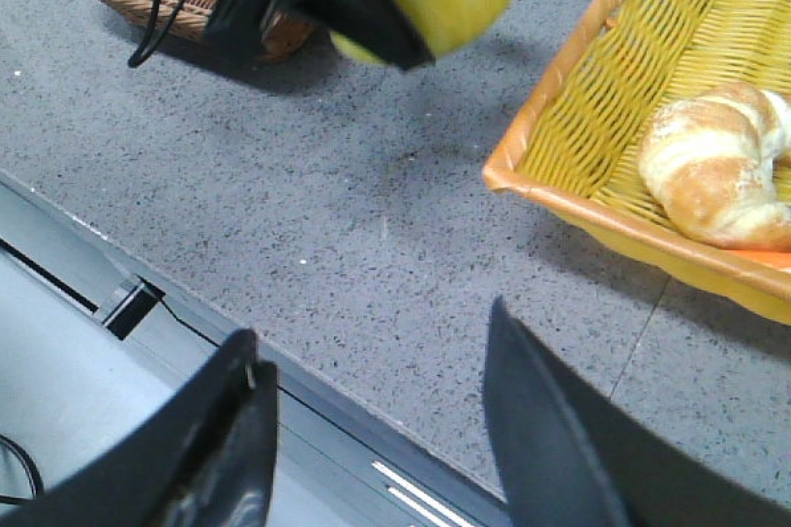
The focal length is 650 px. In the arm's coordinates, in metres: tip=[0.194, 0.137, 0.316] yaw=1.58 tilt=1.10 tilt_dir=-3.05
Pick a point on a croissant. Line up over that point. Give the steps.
Croissant: at (713, 143)
Where the gripper would land: below the picture
Gap right in the picture ≈ 0.139 m
Gap up in the picture ≈ 0.169 m
Picture right, in the arm's axes = (cos(yaw), sin(yaw)) = (cos(1.58), sin(1.58)) = (-0.009, 1.000)
Picture up, in the arm's axes = (-sin(yaw), cos(yaw)) = (-1.000, -0.009)
Move = gap right × picture right + gap up × picture up = 0.139 × (-0.009, 1.000) + 0.169 × (-1.000, -0.009) = (-0.170, 0.137) m
Goal = tip + move = (0.194, 0.137) + (-0.170, 0.137) = (0.024, 0.274) m
Distance to move = √((-0.170)² + 0.137²) = 0.218 m
Lined up before moving (within 0.02 m)? 0.218 ≥ 0.02, so no
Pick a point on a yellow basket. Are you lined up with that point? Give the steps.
Yellow basket: at (689, 17)
Where the gripper would land: below the picture
Gap right in the picture ≈ 0.180 m
Gap up in the picture ≈ 0.313 m
Picture right, in the arm's axes = (cos(yaw), sin(yaw)) = (cos(1.58), sin(1.58)) = (-0.009, 1.000)
Picture up, in the arm's axes = (-sin(yaw), cos(yaw)) = (-1.000, -0.009)
Move = gap right × picture right + gap up × picture up = 0.180 × (-0.009, 1.000) + 0.313 × (-1.000, -0.009) = (-0.315, 0.177) m
Goal = tip + move = (0.194, 0.137) + (-0.315, 0.177) = (-0.121, 0.314) m
Distance to move = √((-0.315)² + 0.177²) = 0.361 m
Lined up (within 0.02 m)? 0.361 ≥ 0.02, so no
